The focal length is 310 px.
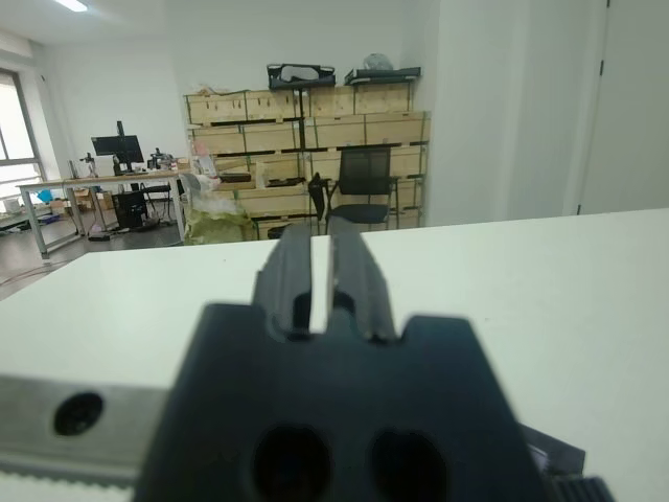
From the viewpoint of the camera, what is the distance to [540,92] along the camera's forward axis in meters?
2.38

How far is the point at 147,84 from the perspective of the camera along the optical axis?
350.0 cm

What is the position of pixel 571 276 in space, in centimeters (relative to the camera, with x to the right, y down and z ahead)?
(32.7, 3.0, 39.7)

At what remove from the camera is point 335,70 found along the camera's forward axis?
291.4cm

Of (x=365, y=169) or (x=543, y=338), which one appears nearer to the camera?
(x=543, y=338)

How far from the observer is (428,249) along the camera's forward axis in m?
0.54

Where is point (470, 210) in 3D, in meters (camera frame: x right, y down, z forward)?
(1.343, -0.376, 2.727)

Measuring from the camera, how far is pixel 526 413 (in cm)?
20.8

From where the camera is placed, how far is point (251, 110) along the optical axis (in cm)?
266.2

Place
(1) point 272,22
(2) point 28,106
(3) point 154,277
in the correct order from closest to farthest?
1. (3) point 154,277
2. (1) point 272,22
3. (2) point 28,106

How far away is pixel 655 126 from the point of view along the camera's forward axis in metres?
1.84

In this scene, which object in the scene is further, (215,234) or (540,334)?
(215,234)

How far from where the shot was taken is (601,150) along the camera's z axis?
2271 millimetres

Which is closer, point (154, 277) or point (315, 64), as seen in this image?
point (154, 277)

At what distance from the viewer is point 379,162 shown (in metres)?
2.50

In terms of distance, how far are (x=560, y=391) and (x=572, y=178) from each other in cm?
307.4

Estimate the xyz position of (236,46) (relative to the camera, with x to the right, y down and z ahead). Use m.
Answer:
(-0.756, -1.904, 2.829)

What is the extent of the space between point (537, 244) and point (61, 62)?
5.00 m

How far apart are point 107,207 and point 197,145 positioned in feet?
6.70

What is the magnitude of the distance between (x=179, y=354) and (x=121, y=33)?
175.98 inches

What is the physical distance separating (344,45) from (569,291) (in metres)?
3.17

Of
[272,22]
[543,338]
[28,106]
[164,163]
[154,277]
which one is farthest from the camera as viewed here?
[28,106]

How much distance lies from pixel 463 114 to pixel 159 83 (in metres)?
3.25
